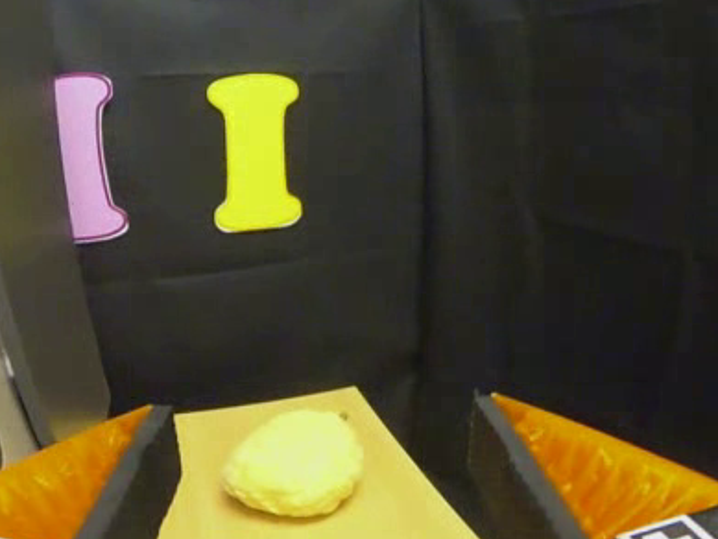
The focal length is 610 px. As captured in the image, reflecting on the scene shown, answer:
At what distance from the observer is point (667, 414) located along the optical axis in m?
0.207

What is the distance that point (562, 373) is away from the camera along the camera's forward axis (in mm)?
256

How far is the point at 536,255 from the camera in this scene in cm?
25.3

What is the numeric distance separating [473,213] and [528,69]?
83 millimetres

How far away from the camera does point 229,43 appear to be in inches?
9.75

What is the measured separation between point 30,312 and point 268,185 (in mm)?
168

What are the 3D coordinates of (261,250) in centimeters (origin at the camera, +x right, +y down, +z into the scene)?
(-4.7, -1.0, 28.6)

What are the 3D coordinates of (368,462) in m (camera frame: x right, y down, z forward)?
(0.004, 0.079, 0.201)

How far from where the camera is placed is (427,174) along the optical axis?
302mm

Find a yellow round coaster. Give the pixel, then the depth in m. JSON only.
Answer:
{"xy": [292, 464], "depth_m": 0.169}

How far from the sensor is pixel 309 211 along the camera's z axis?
11.38 inches

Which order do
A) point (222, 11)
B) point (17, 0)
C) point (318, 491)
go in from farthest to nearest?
point (222, 11), point (318, 491), point (17, 0)

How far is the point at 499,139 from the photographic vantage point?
257 millimetres

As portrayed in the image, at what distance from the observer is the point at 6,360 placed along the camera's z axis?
0.371ft

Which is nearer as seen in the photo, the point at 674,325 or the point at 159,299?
the point at 674,325

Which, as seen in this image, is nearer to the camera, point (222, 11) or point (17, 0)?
point (17, 0)

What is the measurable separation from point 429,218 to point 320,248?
60 mm

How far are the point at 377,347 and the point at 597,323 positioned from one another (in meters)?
0.132
